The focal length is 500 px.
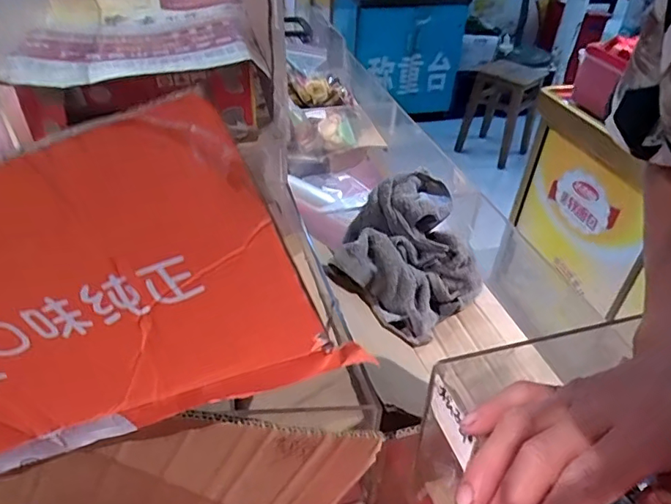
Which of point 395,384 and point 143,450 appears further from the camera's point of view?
point 395,384

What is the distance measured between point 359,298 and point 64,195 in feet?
1.307

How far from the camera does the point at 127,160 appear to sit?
0.157 meters

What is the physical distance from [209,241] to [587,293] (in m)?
1.407

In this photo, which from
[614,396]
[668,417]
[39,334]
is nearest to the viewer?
[39,334]

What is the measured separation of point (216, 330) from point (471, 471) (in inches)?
5.76

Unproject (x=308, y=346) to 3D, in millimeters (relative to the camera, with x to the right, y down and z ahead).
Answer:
(-12, 42, 227)

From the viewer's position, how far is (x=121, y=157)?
15.6cm

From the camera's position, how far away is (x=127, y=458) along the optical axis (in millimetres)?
276

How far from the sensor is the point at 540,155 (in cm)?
150.4

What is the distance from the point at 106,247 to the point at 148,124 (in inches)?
2.21

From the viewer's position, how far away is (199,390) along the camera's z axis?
237 mm

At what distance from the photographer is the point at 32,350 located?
8.20 inches

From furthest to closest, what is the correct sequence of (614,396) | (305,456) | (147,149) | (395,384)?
(395,384) > (305,456) > (614,396) > (147,149)

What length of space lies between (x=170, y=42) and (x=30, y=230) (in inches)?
17.60

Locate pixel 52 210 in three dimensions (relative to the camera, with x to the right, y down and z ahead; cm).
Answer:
(-9.5, -1.4, 16.8)

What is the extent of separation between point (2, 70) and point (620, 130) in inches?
19.91

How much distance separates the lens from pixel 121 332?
20.9 cm

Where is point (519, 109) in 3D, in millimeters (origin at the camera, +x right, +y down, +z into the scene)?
(914, -707, 2494)

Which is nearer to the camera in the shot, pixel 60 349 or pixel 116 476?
pixel 60 349

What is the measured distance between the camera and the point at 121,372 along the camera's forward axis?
0.737 ft

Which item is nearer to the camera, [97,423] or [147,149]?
[147,149]

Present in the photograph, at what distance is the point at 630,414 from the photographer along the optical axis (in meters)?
0.236
